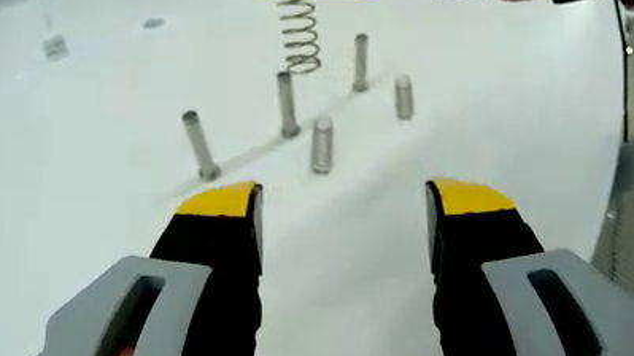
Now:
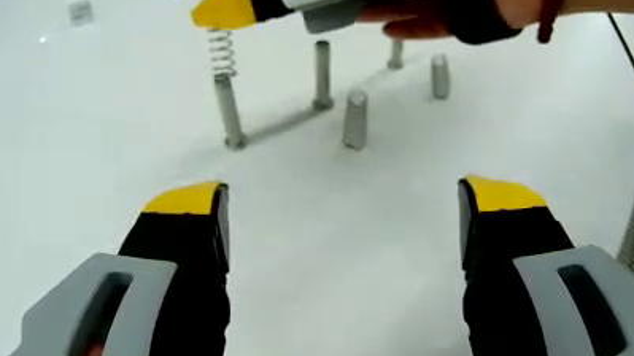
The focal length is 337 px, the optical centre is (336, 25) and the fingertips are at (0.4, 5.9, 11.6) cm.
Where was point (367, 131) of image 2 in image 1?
[334, 154]
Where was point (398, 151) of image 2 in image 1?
[365, 171]
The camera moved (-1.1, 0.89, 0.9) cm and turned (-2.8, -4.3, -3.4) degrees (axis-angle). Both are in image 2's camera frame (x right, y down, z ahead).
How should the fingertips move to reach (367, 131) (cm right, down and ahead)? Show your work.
Same point in image 1: (334, 154)
Lens distortion: too large to triangulate
Depth ≈ 24.5 cm
Right of the camera ≈ 2.3 cm
Down from the camera ≈ 8.0 cm
Offset = (right, down, depth) - fingertips = (2.3, 8.0, 24.5) - (0.4, 5.9, 11.6) = (1.9, 2.1, 12.9) cm
Between the fingers? no
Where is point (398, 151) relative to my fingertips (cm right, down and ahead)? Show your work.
Same point in image 1: (365, 171)
Lens distortion: too large to triangulate
Depth ≈ 22.5 cm
Right of the camera ≈ 4.4 cm
Down from the camera ≈ 9.0 cm
Offset = (right, down, depth) - fingertips = (4.4, 9.0, 22.5) - (0.4, 5.9, 11.6) = (4.0, 3.1, 10.9) cm
Between the fingers? no
